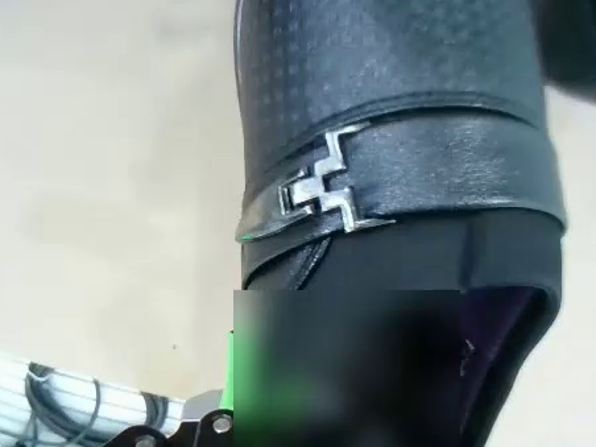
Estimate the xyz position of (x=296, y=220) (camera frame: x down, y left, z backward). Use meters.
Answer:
(-0.001, 0.000, -0.106)

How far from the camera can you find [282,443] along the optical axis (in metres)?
0.079

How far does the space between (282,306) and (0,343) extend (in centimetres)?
33.6

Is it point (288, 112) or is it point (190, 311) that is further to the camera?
point (190, 311)

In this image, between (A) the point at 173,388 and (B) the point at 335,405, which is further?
(A) the point at 173,388

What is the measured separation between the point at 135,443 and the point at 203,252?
20.8cm

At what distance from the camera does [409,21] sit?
0.339 feet

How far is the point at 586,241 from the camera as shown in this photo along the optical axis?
1.001 feet

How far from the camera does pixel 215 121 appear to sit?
0.872 ft

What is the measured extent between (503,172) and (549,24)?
0.535ft

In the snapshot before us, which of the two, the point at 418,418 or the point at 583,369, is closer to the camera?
the point at 418,418

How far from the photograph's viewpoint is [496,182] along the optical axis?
0.096 metres

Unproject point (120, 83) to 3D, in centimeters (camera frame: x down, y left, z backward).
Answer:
(-8.1, 10.0, -25.4)

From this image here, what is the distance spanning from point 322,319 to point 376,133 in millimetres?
42

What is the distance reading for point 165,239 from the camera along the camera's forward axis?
29.3 centimetres

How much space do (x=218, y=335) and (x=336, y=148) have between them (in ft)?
0.808

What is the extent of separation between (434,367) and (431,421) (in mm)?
10

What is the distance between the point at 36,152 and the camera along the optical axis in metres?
0.266

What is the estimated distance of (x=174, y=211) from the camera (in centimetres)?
28.6

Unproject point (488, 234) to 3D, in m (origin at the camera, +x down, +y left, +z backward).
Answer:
(0.002, -0.040, -0.095)

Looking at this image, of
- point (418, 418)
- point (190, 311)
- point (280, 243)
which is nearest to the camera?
point (418, 418)

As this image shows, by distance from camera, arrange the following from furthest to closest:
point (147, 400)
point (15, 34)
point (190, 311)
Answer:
point (147, 400)
point (190, 311)
point (15, 34)

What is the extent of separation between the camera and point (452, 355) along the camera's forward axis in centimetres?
8.5
